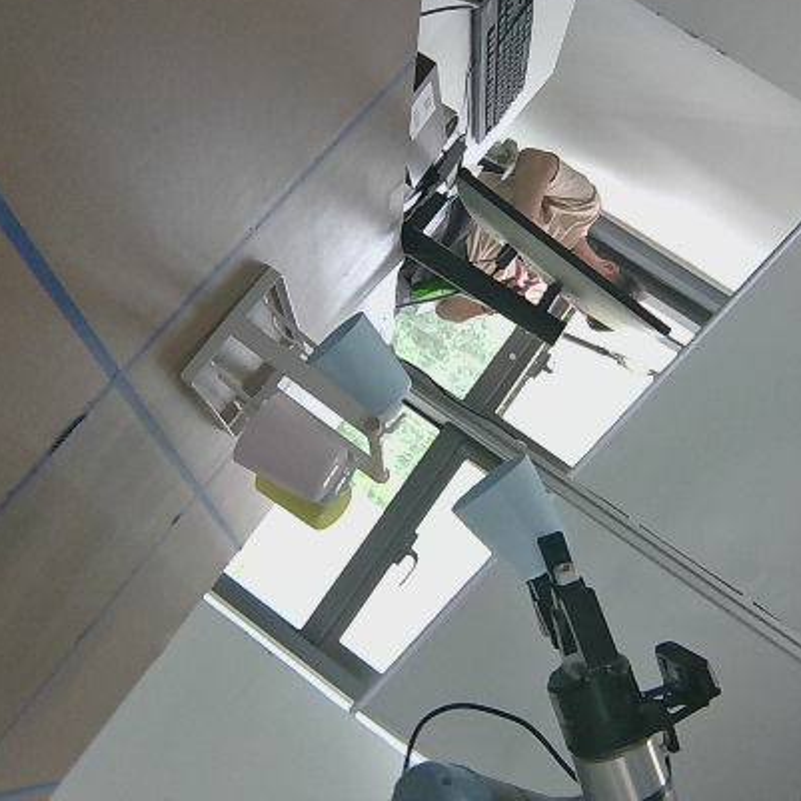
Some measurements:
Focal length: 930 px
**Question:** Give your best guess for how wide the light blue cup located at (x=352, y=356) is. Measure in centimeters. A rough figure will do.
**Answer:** 6cm

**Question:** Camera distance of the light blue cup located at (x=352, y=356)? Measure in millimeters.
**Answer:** 848mm

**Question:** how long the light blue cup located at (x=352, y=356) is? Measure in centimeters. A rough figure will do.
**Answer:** 9cm

